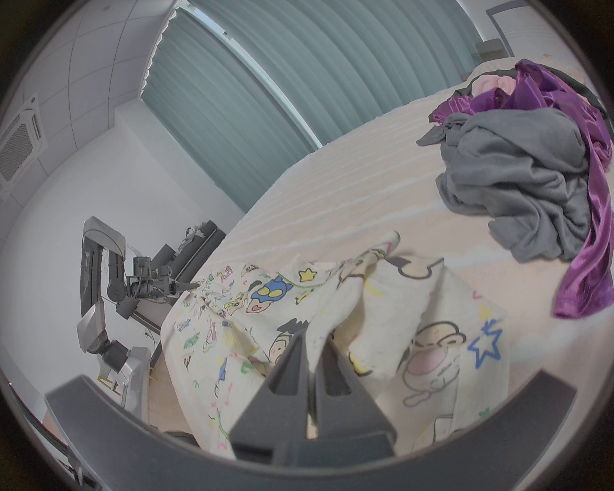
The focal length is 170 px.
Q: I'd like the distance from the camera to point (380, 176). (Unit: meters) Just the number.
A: 0.275
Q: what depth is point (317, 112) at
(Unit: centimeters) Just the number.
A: 120.3
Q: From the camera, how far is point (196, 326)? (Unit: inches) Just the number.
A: 11.0
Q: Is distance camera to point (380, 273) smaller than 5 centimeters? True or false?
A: false
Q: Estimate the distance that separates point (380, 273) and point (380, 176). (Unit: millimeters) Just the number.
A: 254
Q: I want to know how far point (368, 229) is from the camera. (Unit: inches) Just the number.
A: 7.9
